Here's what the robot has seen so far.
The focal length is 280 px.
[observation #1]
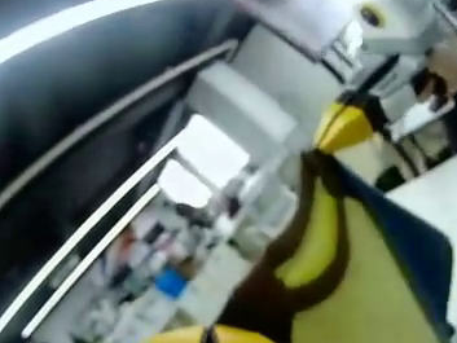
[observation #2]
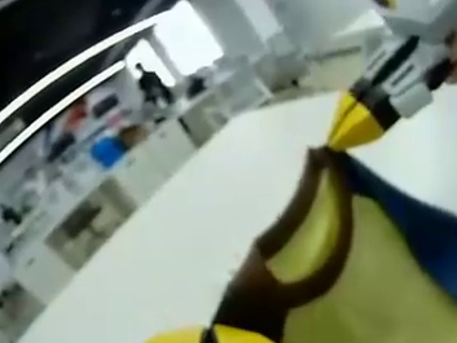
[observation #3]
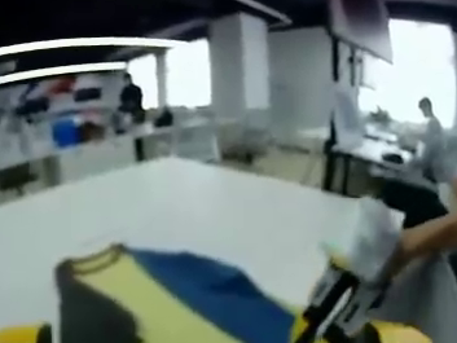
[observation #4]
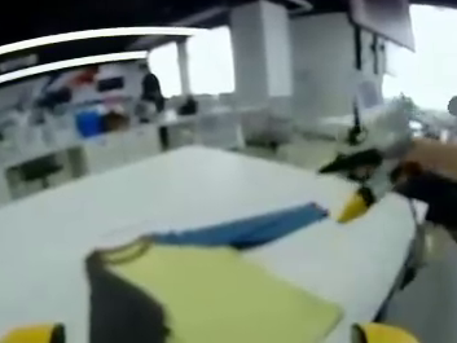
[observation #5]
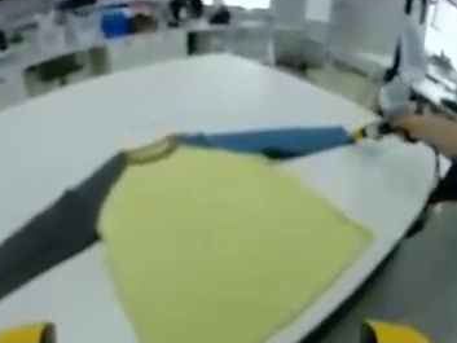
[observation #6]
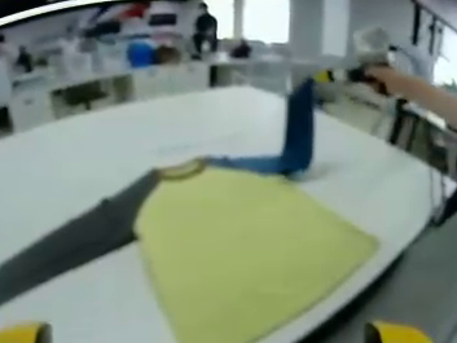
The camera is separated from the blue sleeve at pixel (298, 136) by 0.63 m.
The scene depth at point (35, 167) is 0.65 m.
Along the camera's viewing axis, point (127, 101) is 2.69 m out.
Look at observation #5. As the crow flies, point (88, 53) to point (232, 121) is 2.78 m.
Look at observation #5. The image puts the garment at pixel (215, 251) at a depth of 0.36 m.
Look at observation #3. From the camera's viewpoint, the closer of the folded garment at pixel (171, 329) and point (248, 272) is the folded garment at pixel (171, 329).
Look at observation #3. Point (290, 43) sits 5.10 m from the camera.
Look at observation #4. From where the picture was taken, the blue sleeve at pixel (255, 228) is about 0.62 m away.
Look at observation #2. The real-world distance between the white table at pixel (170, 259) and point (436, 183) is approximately 0.54 m.
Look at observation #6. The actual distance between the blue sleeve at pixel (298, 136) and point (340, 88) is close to 3.27 m.
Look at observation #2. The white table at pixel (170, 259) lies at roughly 0.56 m from the camera.
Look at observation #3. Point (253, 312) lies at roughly 0.38 m from the camera.
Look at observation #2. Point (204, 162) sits 0.95 m from the camera.
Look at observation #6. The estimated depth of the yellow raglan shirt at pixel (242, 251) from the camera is 0.41 m.
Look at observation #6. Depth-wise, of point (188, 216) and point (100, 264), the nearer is point (100, 264).
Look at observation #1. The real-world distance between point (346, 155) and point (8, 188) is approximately 4.35 m.
